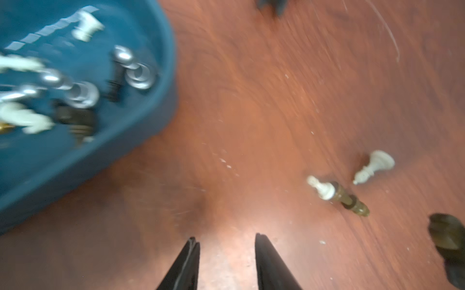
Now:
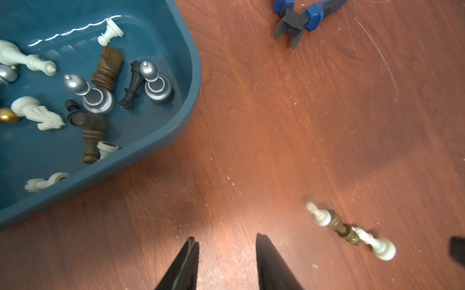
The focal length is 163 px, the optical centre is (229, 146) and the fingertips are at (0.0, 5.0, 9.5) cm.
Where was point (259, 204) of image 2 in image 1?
[257, 184]
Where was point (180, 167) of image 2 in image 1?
[172, 155]
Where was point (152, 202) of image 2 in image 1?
[148, 193]
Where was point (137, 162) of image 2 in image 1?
[128, 154]
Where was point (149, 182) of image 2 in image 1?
[142, 173]
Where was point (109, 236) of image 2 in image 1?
[110, 230]
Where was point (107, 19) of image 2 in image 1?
[79, 10]
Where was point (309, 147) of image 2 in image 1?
[306, 119]
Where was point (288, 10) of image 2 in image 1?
out of view
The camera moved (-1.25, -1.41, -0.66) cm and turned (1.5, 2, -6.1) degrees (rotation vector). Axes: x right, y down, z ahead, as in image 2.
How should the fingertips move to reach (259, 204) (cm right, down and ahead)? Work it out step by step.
In image 1: (257, 184)
Lens distortion: small, but non-square pixels can throw off triangulation
Depth by eye ≈ 16.8 cm
Right of the camera ≈ 3.1 cm
Down from the camera ≈ 5.6 cm
Offset = (right, down, depth) − fingertips = (3.1, 5.6, 16.8) − (0.0, 5.0, 9.5) = (3.1, 0.6, 7.3) cm
Between the fingers? no
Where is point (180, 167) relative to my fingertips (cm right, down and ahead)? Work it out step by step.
In image 1: (172, 155)
Lens distortion: small
Without the rotation = (172, 155) rotated by (-1.5, -2, 6.1) degrees = (165, 153)
Shift in x = 165 − 180 = -15 px
Pixels from centre = 165 − 229 = -64 px
Depth = (focal length × move right − pixels from centre × move ahead) / shift = (163 × (-1.25) − (-64) × (-0.66)) / (-15) = (-203.75 − 42.24) / (-15) = -245.99 / (-15) = 16.4 cm
Right of the camera = (x − centre x) × depth / focal length = (180 − 229) × 16.4 / 163 = -4.9 cm
Down from the camera = (y − centre y) × depth / focal length = (167 − 146) × 16.4 / 163 = 2.1 cm
Offset = (right, down, depth) − fingertips = (-4.9, 2.1, 16.4) − (0.0, 5.0, 9.5) = (-4.9, -2.9, 6.9) cm
Between the fingers? no
